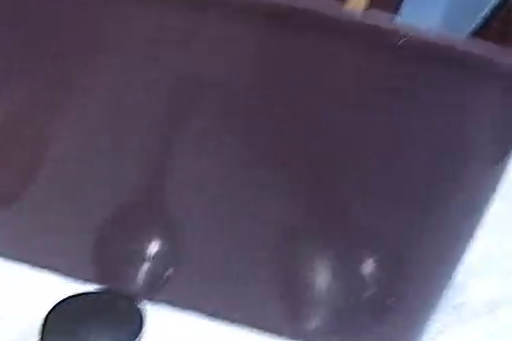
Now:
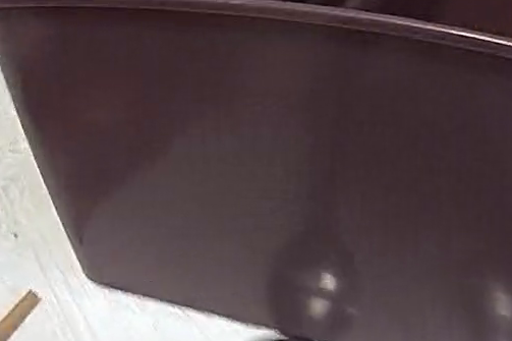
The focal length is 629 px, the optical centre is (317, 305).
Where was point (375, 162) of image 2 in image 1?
[171, 110]
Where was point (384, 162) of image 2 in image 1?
[179, 109]
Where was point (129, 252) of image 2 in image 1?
out of view
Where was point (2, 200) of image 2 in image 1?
out of view
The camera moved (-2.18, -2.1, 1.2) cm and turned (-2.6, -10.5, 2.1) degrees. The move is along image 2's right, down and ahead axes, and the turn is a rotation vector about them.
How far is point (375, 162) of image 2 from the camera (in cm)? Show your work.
Same point in image 1: (171, 110)
Lens distortion: too large to triangulate
Depth ≈ 12.7 cm
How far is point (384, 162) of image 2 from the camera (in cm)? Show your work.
Same point in image 1: (179, 109)
Lens distortion: too large to triangulate
Depth ≈ 12.6 cm
